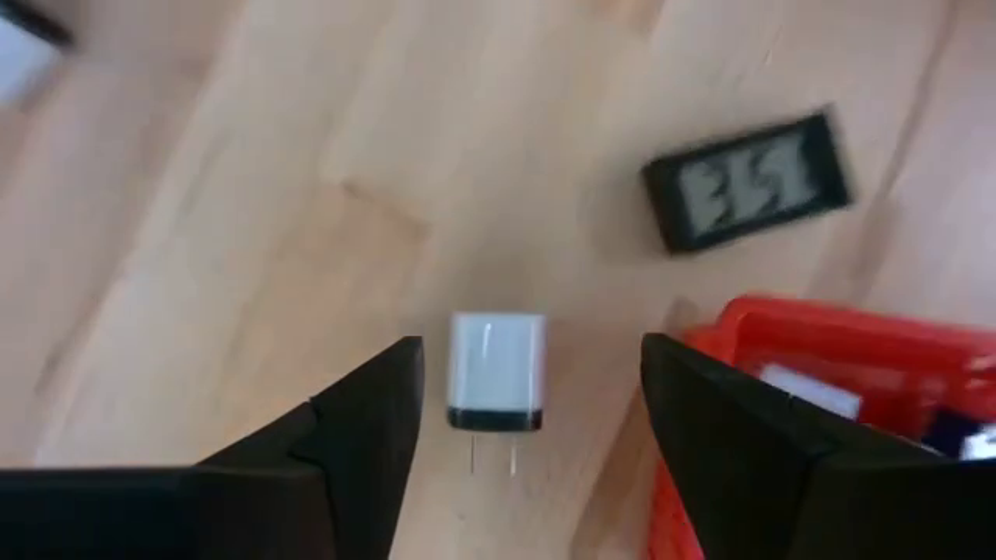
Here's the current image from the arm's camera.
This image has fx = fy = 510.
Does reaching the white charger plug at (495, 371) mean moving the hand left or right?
left
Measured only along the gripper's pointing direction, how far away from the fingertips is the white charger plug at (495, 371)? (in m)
0.034
